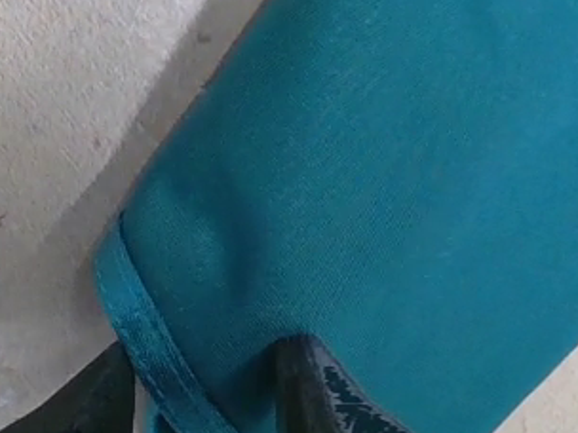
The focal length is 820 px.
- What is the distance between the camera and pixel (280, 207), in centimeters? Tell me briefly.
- From where the picture was taken, pixel (280, 207) is about 14.3 cm away.
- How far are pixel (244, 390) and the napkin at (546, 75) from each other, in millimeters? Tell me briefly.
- A string stretched from pixel (244, 390) to the napkin at (546, 75) would measure 84 mm.
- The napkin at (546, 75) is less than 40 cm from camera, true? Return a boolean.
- true
